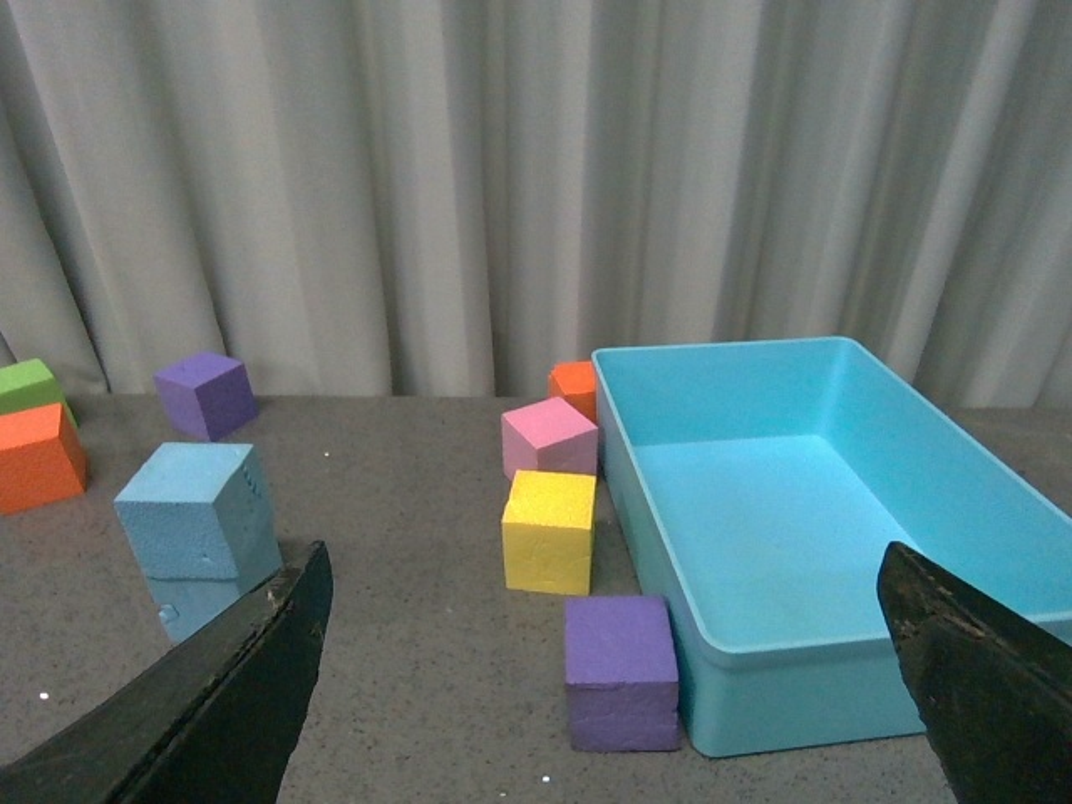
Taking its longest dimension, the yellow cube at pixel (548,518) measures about 0.082 m.
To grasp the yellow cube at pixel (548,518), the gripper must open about 0.058 m.
